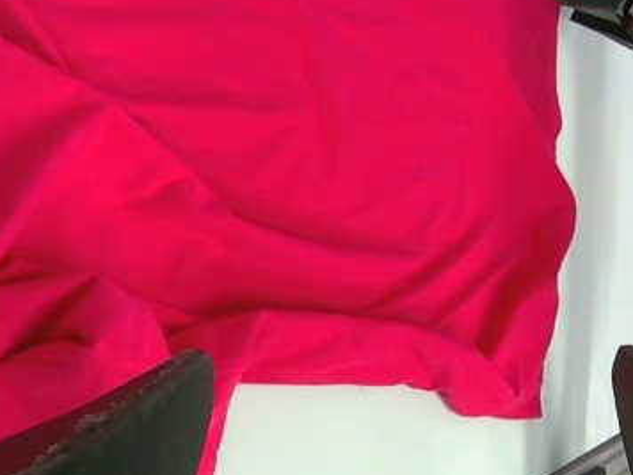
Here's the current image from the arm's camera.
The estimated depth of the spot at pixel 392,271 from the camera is 50.0 cm.
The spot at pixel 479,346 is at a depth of 57.7 cm.
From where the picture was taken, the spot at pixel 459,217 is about 55.5 cm away.
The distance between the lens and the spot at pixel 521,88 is 60.9 cm.
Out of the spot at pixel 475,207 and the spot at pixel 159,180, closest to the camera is the spot at pixel 159,180.
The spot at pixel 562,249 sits 62.6 cm from the camera.
